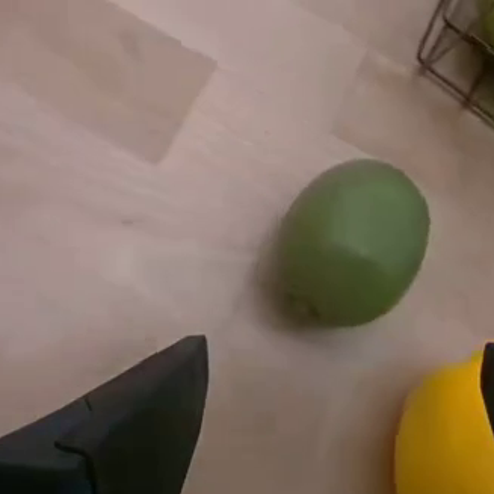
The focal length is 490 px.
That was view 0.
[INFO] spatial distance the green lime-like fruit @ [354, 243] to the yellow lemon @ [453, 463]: 0.078 metres.
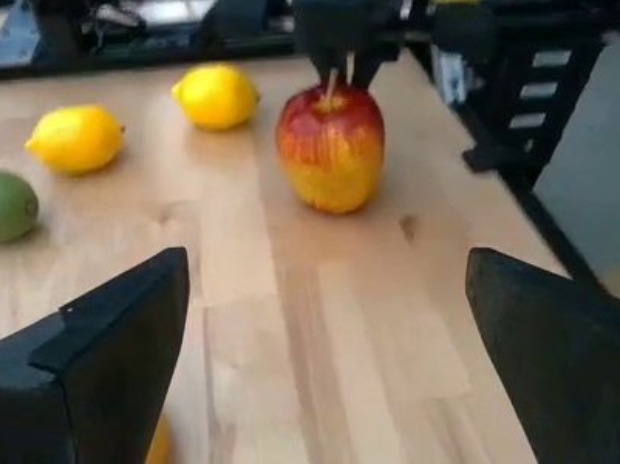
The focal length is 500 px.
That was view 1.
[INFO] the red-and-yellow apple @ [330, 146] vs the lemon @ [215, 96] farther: The lemon.
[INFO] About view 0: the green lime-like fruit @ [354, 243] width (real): 0.052 metres.
